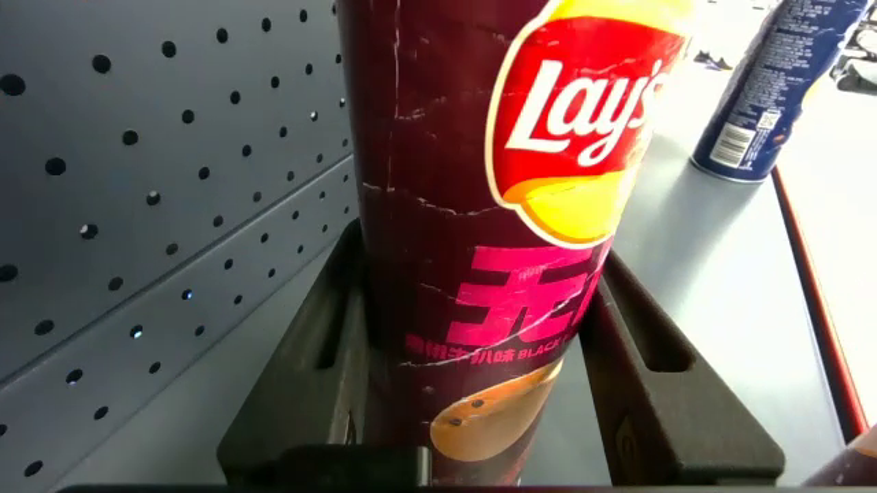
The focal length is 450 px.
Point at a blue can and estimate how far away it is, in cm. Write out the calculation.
Pixel: (799, 41)
Edges: (744, 60), (804, 95)
Span in pixels = sqrt((804 - 744)**2 + (95 - 60)**2) = 69 px
Physical span ~ 5.1 cm
Distance from the camera = focal length * physical span / span in pixels = 450 * 5.1 / 69 = 33.3 cm
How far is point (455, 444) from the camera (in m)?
0.105
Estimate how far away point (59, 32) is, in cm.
12.4
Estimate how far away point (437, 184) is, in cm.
6.7
